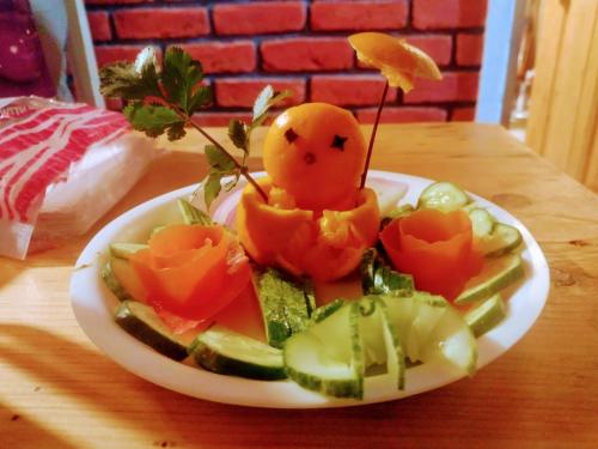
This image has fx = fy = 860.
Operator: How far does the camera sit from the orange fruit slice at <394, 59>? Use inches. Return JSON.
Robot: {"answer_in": 19.9}
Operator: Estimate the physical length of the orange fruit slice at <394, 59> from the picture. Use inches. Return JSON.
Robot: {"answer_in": 2.3}
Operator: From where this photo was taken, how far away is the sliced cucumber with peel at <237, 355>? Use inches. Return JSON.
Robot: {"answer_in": 17.7}
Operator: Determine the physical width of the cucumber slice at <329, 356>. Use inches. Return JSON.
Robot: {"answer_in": 1.9}
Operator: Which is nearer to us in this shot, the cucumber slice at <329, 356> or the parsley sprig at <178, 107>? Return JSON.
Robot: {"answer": "cucumber slice"}
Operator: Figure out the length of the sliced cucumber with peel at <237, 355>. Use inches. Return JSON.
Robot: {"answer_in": 2.0}
